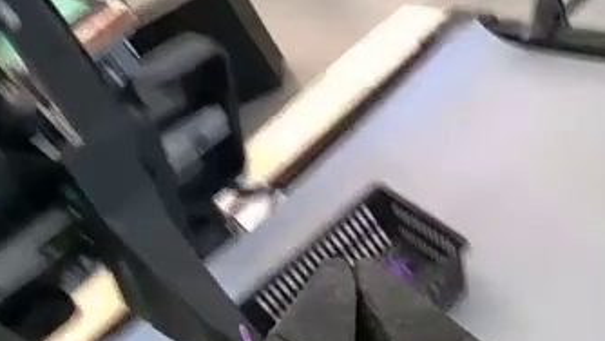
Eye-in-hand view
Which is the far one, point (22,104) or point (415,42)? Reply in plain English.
Out of point (22,104) and point (415,42), the one further from the camera is point (415,42).

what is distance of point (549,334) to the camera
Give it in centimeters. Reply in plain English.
The camera sees point (549,334) at a depth of 37.2cm.

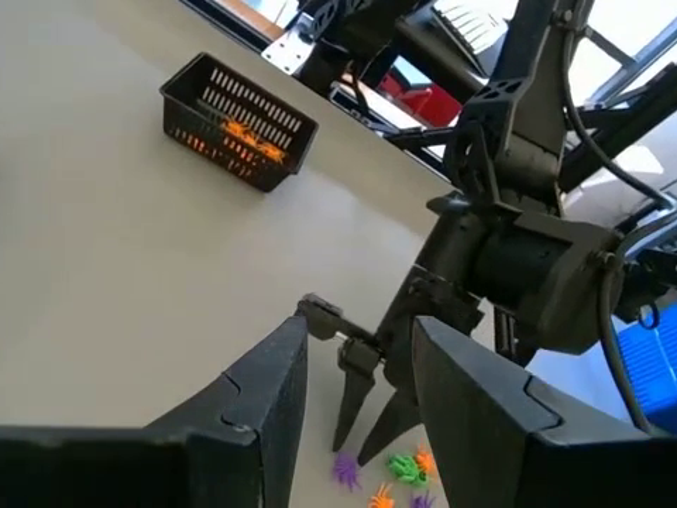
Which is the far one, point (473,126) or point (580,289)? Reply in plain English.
Out of point (473,126) and point (580,289), the one further from the camera is point (473,126).

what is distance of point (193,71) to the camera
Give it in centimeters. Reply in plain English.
The camera sees point (193,71) at a depth of 47.9cm.

